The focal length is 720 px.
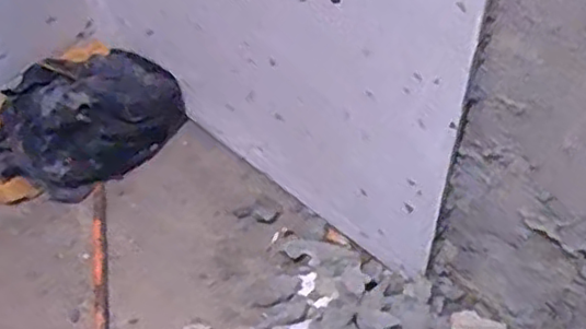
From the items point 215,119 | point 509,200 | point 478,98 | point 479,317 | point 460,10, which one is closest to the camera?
point 460,10

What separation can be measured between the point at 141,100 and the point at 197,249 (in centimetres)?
22.0

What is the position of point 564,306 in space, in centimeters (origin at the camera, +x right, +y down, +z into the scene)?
(24.8, 13.0, 65.8)

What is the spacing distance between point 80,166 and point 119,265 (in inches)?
5.67

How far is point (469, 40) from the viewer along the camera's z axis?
1.723 ft

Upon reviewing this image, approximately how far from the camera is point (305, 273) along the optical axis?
0.81m

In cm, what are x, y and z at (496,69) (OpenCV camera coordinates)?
(15.3, -7.1, 54.0)

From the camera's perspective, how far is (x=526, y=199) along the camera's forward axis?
614 mm

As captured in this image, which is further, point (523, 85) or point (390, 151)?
point (390, 151)

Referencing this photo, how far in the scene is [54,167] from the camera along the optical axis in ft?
2.94

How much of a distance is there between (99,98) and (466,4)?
552 millimetres

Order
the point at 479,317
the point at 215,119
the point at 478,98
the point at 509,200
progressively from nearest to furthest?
the point at 478,98
the point at 509,200
the point at 479,317
the point at 215,119

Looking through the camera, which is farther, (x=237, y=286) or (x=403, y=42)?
(x=237, y=286)

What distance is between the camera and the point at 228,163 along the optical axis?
3.046ft

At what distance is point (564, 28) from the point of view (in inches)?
18.97

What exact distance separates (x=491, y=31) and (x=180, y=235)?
1.587 ft

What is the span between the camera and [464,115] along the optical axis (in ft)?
1.93

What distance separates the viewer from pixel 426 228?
718mm

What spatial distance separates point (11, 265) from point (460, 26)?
0.62 metres

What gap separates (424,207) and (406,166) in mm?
50

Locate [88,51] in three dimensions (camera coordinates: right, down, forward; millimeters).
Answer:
(-291, -160, 1027)

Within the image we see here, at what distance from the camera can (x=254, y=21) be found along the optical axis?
0.74 m
